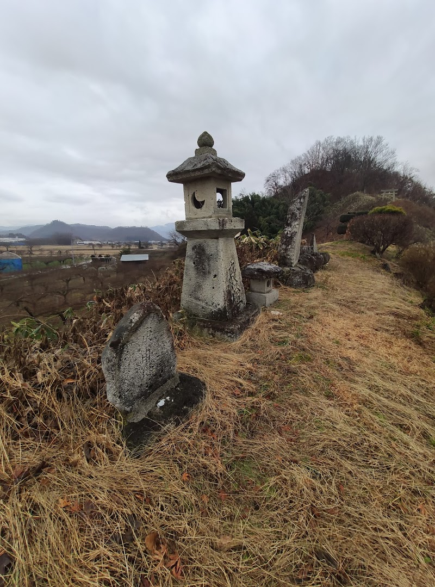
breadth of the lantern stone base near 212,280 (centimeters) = 59.4
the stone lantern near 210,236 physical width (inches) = 26.6
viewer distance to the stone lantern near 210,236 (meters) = 2.716
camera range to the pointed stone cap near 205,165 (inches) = 97.5
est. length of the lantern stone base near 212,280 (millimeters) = 836
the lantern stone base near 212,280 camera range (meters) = 2.791
